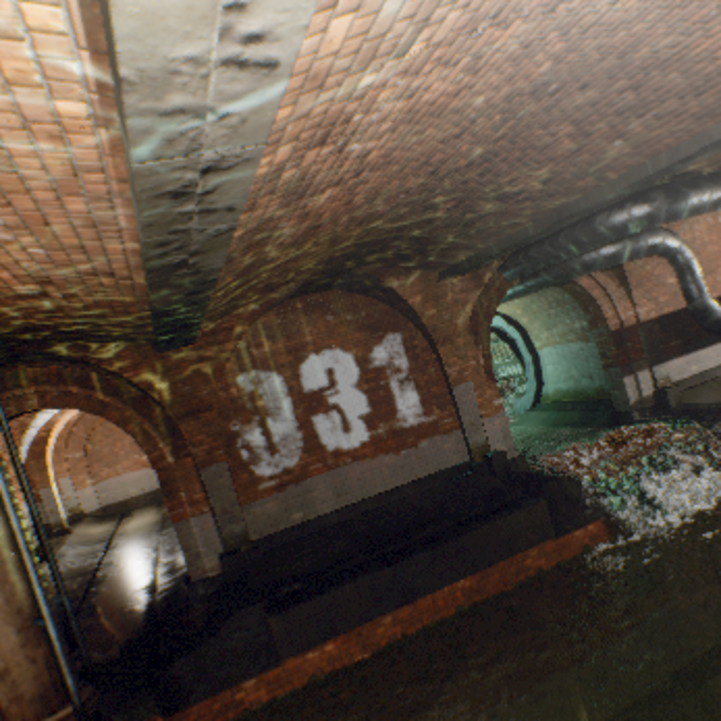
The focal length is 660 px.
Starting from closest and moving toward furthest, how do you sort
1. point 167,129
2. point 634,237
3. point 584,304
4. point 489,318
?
point 167,129
point 634,237
point 489,318
point 584,304

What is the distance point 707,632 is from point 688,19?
12.3 m

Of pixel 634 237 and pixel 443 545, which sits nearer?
pixel 443 545

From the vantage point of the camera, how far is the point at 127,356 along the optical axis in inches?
432

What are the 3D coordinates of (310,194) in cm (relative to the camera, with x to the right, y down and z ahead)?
(-35, -127, 529)

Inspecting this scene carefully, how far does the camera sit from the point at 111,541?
77.4ft

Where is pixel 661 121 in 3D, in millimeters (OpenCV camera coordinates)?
(2716, -2135, 5723)

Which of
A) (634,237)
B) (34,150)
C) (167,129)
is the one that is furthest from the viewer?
(634,237)

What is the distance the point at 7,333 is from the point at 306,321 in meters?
5.41

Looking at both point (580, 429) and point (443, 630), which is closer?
point (443, 630)

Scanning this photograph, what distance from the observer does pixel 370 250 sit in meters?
9.78

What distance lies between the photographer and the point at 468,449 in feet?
44.2

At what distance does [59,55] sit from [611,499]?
37.7 feet

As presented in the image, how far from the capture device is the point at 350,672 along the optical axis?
10.0 meters

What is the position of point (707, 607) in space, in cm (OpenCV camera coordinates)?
(703, 501, 1241)

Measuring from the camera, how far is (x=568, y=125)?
5.69 meters

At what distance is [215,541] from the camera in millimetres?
12059

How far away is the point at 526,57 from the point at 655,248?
30.7ft

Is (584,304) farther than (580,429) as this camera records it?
No

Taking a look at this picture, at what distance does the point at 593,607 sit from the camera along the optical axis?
11517 millimetres

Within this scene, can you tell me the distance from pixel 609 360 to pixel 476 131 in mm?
11054

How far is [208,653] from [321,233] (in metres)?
6.29

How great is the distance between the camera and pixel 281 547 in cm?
1222
